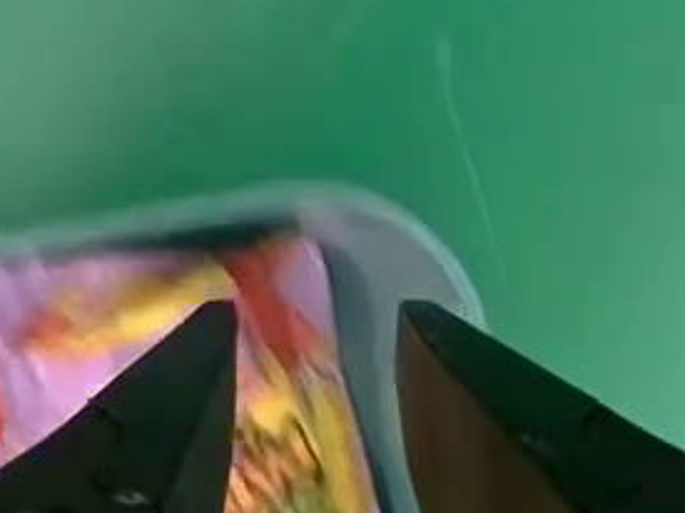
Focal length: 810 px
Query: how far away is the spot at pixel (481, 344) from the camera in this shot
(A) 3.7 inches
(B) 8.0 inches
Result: A
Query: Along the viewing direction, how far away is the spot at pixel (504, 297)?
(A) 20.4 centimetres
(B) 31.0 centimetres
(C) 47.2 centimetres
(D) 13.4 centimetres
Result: A
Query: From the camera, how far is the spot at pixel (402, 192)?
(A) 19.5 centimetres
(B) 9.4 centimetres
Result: A
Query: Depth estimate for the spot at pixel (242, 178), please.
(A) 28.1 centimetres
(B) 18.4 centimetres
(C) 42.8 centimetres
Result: B
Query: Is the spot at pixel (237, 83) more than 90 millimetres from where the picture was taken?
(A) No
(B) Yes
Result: B
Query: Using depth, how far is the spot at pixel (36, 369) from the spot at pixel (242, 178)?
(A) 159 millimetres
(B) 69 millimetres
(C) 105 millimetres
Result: B
